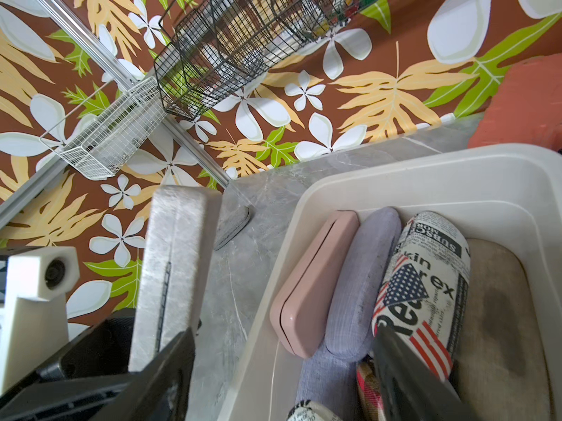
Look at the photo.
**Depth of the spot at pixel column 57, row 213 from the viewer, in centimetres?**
About 57.7 cm

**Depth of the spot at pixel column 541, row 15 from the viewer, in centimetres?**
About 34.2 cm

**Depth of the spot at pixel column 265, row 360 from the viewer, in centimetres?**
About 22.3 cm

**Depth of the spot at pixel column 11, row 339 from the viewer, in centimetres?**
About 14.3 cm

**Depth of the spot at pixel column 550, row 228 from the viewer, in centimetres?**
About 16.8 cm

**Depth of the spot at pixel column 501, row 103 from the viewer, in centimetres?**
About 35.9 cm

